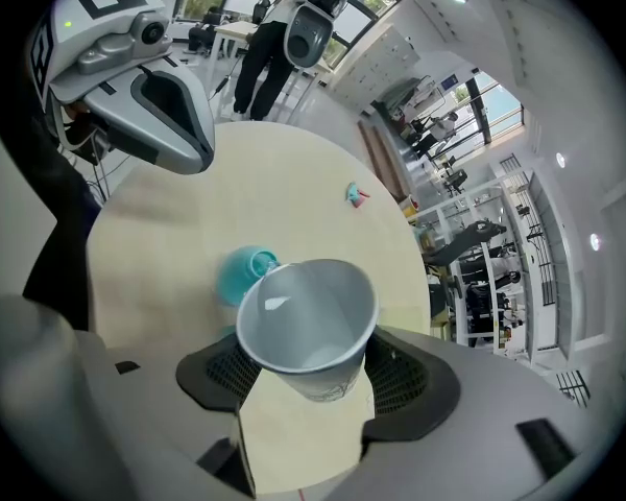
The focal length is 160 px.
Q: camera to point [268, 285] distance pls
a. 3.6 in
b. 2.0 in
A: a
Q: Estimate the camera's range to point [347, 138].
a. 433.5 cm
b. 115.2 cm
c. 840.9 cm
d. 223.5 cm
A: d
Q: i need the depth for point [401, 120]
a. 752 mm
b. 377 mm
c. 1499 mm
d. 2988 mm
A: d
